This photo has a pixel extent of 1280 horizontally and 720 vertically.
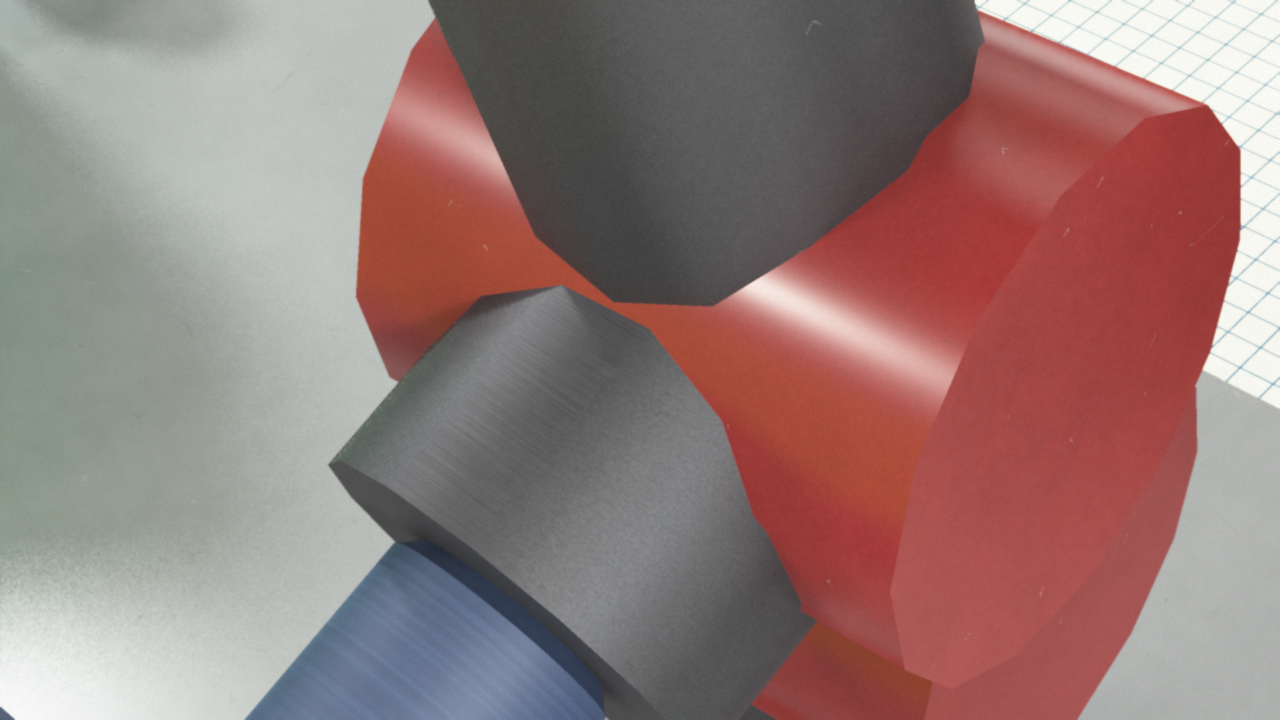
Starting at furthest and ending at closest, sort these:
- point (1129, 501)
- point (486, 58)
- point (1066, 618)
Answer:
point (1066, 618) > point (1129, 501) > point (486, 58)

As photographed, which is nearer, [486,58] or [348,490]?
[486,58]

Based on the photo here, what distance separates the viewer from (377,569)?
0.39m

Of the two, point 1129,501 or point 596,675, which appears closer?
point 596,675

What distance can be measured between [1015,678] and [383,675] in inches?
5.94

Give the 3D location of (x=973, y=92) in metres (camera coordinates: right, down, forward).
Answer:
(0.046, -0.037, 0.365)

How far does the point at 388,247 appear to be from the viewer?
39.9 cm

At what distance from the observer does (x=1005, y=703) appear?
1.581 ft

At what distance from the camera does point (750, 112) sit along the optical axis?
33.9cm

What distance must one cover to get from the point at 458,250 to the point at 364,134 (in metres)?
0.46

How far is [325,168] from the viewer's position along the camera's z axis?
32.48 inches

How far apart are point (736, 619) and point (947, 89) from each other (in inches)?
3.15

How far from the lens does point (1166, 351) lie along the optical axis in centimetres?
40.5

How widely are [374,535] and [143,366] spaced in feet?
0.33

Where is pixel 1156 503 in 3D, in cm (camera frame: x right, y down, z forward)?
(9.8, 2.7, 50.2)

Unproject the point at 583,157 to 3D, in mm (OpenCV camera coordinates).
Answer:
(-7, -27, 350)

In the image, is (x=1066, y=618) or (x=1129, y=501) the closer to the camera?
(x=1129, y=501)

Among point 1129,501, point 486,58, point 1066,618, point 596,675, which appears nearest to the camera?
point 486,58

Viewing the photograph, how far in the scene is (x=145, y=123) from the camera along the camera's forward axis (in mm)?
846

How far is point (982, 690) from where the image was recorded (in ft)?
1.54

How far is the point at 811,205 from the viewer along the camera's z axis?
0.35 m

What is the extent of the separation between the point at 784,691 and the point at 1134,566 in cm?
7.8
